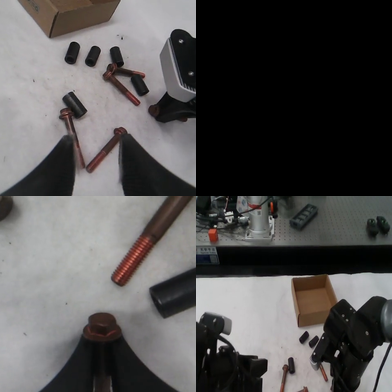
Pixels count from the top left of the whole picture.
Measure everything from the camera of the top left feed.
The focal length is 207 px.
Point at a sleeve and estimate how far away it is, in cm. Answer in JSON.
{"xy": [74, 104], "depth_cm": 26.6}
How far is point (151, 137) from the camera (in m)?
0.304
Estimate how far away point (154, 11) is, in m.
0.496
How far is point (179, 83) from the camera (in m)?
0.202
